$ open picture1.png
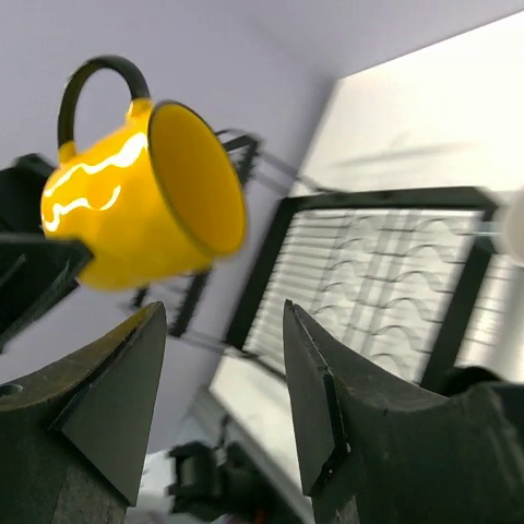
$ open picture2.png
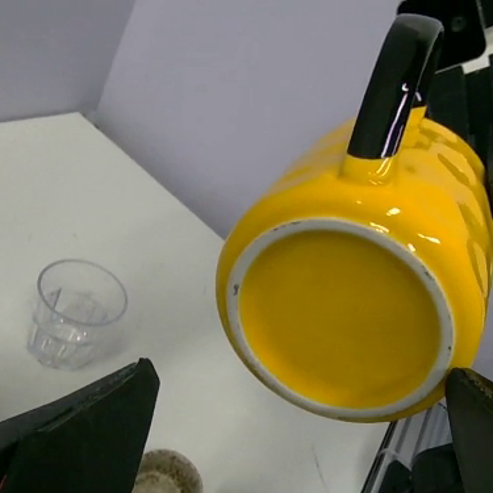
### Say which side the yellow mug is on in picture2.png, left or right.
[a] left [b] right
[b]

